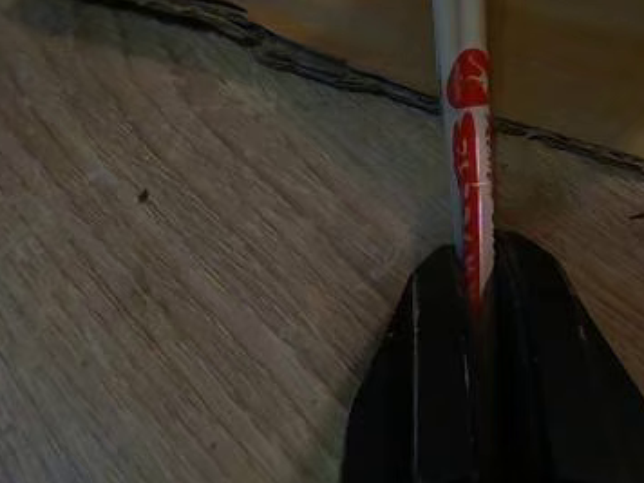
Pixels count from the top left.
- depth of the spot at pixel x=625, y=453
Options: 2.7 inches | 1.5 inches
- 2.7 inches
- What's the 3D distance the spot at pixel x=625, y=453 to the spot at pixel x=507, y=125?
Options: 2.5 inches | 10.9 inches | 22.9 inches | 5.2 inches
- 2.5 inches
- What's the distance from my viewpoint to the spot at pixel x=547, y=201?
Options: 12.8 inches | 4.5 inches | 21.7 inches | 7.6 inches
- 4.5 inches
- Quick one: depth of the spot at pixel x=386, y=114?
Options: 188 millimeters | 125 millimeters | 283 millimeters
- 125 millimeters
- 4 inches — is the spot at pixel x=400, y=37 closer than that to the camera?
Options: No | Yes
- No
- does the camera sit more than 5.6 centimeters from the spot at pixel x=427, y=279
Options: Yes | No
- Yes
